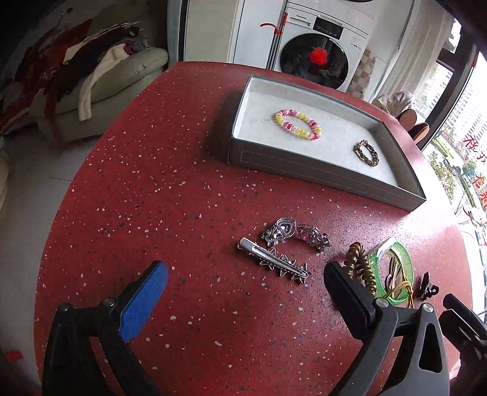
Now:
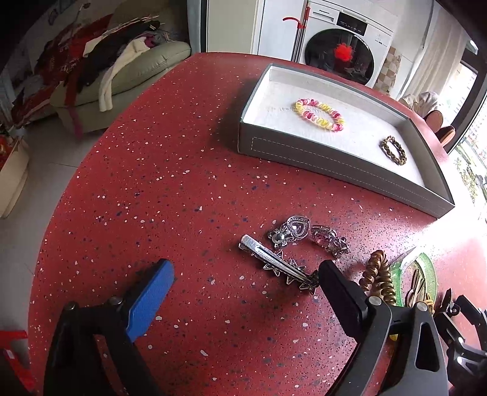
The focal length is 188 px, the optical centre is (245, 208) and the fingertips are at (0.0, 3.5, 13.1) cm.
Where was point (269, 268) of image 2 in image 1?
[264, 264]
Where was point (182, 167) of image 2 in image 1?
[178, 178]
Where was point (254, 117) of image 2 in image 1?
[239, 130]
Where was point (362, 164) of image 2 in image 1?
[338, 169]
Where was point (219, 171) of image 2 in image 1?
[213, 181]
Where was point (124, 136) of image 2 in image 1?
[116, 148]
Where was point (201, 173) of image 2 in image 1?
[197, 184]
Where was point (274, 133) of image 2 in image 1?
[260, 146]
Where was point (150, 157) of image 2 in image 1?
[145, 170]
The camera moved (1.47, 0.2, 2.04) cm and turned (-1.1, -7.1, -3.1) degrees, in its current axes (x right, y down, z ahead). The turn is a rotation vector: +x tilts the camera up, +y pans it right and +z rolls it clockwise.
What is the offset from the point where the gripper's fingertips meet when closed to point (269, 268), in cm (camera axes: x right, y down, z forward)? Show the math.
In image 1: (264, 264)
Lens distortion: small
Without the rotation = (264, 264) rotated by (1.1, 7.1, 3.1) degrees = (285, 263)
Disparity in x = 285 - 269 = 16 px
Pixels from centre = 285 - 245 = 40 px
Depth = (focal length * move right - pixels from centre * move ahead) / disparity = (188 * 1.47 - 40 * 2.04) / 16 = (276.36 - 81.6) / 16 = 194.76 / 16 = 12.2 cm
Right of the camera ≈ 1.6 cm
Down from the camera ≈ 4.0 cm
From the fingertips = (right, down, depth) - fingertips = (1.6, 4.0, 12.2) - (0.0, 3.5, 13.1) = (1.6, 0.5, -0.9) cm
Between the fingers? yes
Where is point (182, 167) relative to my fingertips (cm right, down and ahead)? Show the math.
In image 1: (178, 178)
Lens distortion: small
Without the rotation = (178, 178) rotated by (1.1, 7.1, 3.1) degrees = (205, 173)
Disparity in x = 205 - 182 = 23 px
Pixels from centre = 205 - 245 = -40 px
Depth = (focal length * move right - pixels from centre * move ahead) / disparity = (188 * 1.47 - (-40) * 2.04) / 23 = (276.36 - (-81.6)) / 23 = 357.96 / 23 = 15.6 cm
Right of the camera ≈ -5.5 cm
Down from the camera ≈ -3.6 cm
From the fingertips = (right, down, depth) - fingertips = (-5.5, -3.6, 15.6) - (0.0, 3.5, 13.1) = (-5.5, -7.1, 2.5) cm
Between the fingers? no
